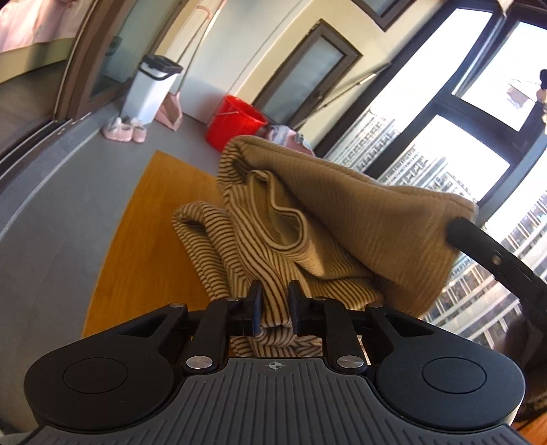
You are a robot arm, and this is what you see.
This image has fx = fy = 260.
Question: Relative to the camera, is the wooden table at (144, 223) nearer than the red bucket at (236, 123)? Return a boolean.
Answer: true

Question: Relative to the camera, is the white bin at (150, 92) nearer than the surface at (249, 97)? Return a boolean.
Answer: true

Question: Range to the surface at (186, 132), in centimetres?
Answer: 147

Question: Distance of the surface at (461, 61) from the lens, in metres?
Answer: 0.93

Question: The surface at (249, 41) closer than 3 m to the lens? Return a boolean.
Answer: true

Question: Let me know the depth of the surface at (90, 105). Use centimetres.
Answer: 87

